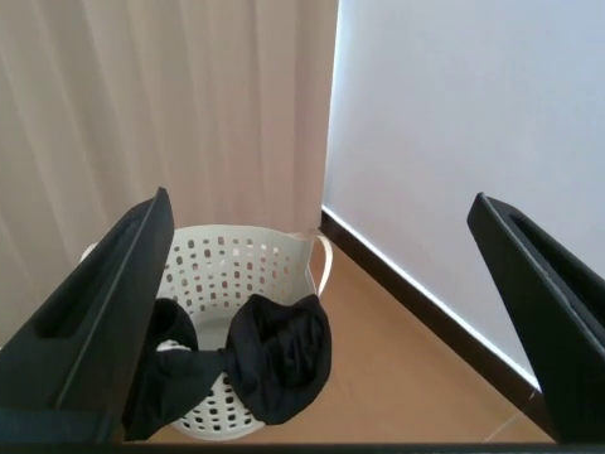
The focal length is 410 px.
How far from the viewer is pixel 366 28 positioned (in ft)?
3.391

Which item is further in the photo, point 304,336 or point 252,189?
point 252,189

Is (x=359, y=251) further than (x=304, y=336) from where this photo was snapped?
Yes

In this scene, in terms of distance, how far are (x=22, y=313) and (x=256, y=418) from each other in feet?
2.414

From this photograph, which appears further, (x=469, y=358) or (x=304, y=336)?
(x=469, y=358)

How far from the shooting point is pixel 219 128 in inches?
41.72

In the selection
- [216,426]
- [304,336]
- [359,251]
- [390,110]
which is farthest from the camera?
[359,251]

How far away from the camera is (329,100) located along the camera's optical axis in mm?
1204

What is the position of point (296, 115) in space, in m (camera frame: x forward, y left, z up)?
(1.189, 0.015, 0.324)

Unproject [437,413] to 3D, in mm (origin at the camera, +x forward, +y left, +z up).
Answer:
(956, -319, -438)

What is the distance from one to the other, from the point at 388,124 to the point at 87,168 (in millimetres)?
750

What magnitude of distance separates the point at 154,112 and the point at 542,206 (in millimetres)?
853

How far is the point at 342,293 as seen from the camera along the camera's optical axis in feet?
4.104

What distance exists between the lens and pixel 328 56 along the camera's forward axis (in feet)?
3.660

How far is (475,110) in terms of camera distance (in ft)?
2.813

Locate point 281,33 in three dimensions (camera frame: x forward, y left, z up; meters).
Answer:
(1.023, 0.051, 0.487)

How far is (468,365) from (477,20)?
81.8 centimetres

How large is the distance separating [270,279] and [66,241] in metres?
0.498

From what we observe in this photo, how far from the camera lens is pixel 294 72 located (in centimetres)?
110.3

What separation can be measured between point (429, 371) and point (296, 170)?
2.275 feet

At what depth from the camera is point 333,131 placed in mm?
1269

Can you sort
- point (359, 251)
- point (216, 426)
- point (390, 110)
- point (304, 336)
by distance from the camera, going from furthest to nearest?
point (359, 251) → point (390, 110) → point (216, 426) → point (304, 336)

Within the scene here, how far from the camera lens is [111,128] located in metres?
0.878
